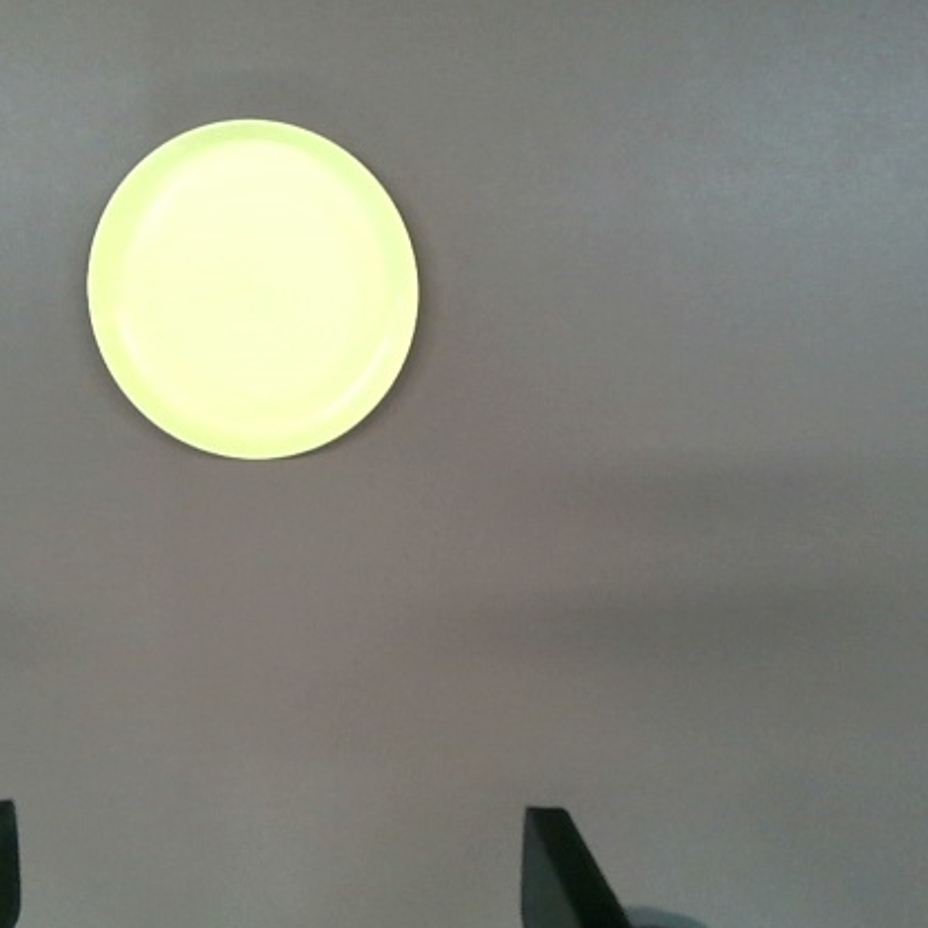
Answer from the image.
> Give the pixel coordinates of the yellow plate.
x=254, y=287
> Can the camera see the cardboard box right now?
No
